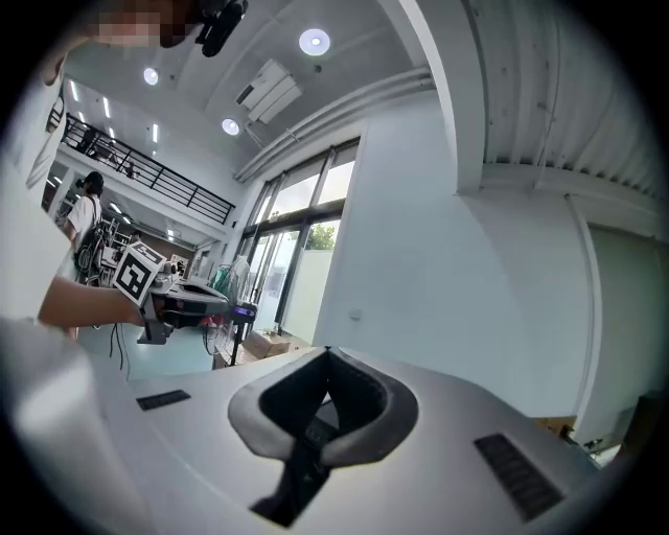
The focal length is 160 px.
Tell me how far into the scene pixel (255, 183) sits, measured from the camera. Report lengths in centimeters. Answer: Roughly 418.3 cm from the viewpoint.
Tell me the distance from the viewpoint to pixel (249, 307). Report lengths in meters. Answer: Roughly 1.096 m from the viewpoint.
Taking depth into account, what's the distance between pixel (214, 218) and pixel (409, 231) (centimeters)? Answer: Straight line: 532.7 cm.
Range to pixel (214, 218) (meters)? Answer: Around 4.115 m.
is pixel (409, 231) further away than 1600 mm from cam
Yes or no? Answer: No
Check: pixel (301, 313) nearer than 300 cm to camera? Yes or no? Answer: Yes
